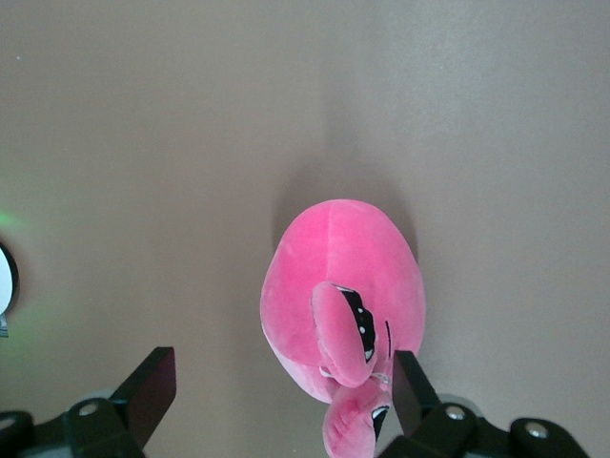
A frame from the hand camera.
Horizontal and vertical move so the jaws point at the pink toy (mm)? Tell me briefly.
Just 31 millimeters right and 15 millimeters up.

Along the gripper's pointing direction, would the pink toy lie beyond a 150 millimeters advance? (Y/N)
N.

